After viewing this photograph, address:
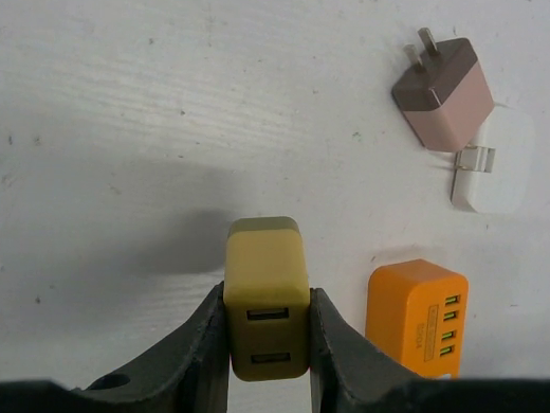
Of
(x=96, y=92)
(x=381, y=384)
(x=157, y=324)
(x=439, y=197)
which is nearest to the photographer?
(x=381, y=384)

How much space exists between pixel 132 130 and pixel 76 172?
2.6 cm

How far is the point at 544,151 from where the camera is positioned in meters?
0.291

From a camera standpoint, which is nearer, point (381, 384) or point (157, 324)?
point (381, 384)

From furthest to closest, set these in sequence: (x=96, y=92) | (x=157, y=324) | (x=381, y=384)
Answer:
(x=157, y=324), (x=96, y=92), (x=381, y=384)

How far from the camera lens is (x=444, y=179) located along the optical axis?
24.7cm

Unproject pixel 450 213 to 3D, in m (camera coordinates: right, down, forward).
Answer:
(0.111, 0.004, 0.254)

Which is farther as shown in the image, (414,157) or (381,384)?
(414,157)

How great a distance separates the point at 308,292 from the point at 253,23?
0.388ft

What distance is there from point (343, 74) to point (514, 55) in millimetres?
137

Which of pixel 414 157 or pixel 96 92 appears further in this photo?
pixel 414 157

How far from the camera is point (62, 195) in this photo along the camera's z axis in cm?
15.5

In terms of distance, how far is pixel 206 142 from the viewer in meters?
0.176

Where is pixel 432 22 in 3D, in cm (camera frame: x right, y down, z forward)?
(8.5, -10.0, 22.2)

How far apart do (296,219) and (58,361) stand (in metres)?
0.117

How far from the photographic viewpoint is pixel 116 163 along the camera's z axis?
16.2cm

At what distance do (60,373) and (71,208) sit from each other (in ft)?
0.218

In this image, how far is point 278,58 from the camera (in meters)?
0.185

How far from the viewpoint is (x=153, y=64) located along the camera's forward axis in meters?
0.162

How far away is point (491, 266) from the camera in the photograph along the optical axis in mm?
284

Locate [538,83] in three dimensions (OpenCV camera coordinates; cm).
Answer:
(18.1, -8.5, 27.5)

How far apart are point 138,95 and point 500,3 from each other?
0.725 feet

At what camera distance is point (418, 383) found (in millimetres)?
33
